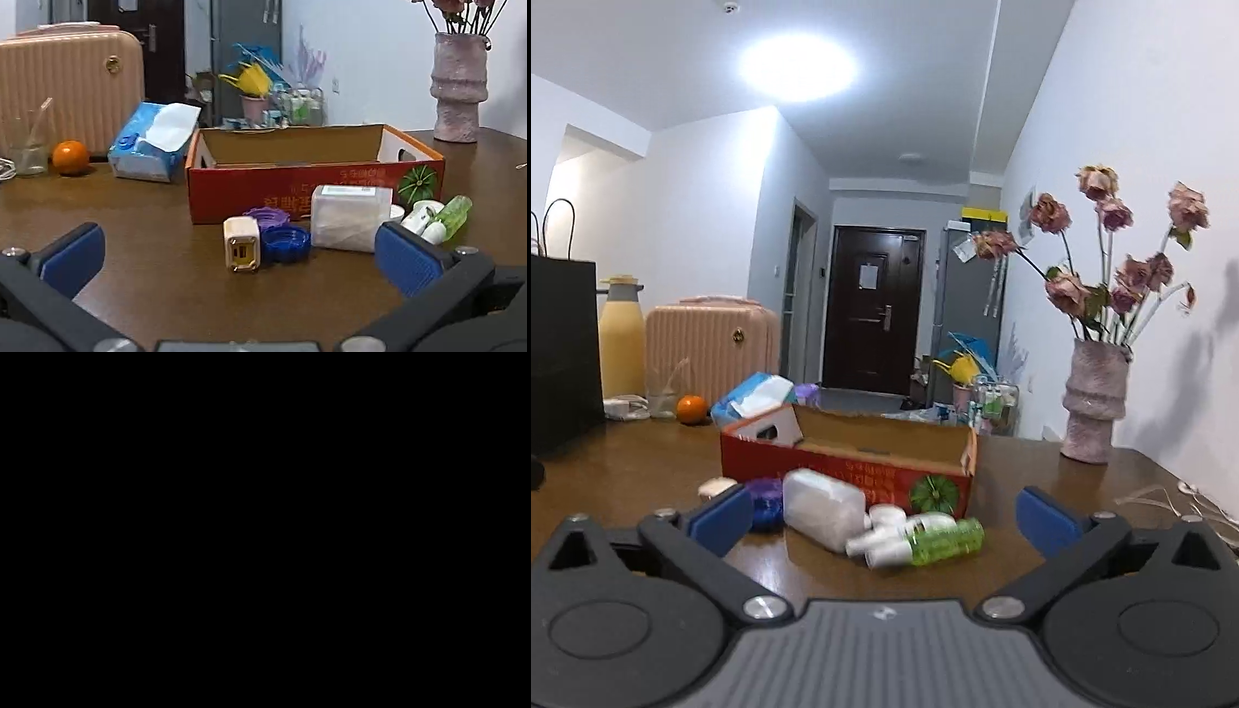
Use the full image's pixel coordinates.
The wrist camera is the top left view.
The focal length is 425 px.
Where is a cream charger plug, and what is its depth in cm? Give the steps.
Pixel: (241, 246)
Edge pixels: (224, 245), (260, 242)
Apparent span = √((260 − 224)² + (245 − 242)²) = 36 px
Physical span ≈ 3.4 cm
Depth = focal length × physical span ÷ apparent span = 425 × 3.4 ÷ 36 = 40.1 cm
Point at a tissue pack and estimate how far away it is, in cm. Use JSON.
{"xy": [153, 146], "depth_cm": 62.2}
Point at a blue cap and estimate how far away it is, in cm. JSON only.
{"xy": [286, 244], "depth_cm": 41.0}
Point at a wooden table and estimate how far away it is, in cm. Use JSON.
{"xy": [141, 237], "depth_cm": 46.4}
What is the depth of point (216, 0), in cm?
327.9
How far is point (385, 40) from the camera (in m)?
1.640
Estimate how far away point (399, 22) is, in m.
1.508
